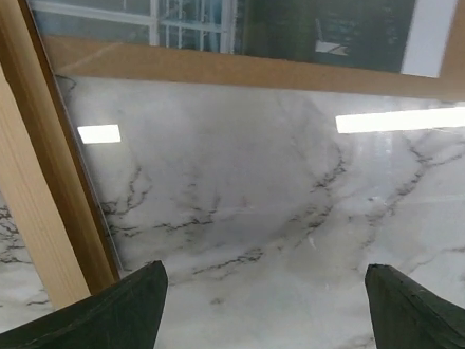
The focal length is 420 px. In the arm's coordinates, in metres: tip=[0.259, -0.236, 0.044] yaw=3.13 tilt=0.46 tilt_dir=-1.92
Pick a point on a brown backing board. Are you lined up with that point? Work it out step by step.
Brown backing board: pixel (76, 57)
Spot straight below the gripper: (260, 236)
Offset right in the picture ≈ -0.058 m
Offset up in the picture ≈ 0.073 m
Picture right, in the arm's axes = (cos(yaw), sin(yaw)) = (cos(3.13), sin(3.13)) = (-1.000, 0.012)
Picture up, in the arm's axes = (-sin(yaw), cos(yaw)) = (-0.012, -1.000)
Move = offset right × picture right + offset up × picture up = -0.058 × (-1.000, 0.012) + 0.073 × (-0.012, -1.000) = (0.057, -0.074) m
Target = tip + move = (0.259, -0.236) + (0.057, -0.074) = (0.316, -0.310) m
Distance to move = √(0.057² + (-0.074)²) = 0.093 m
Lined up (within 0.02 m)? 0.093 ≥ 0.02, so no
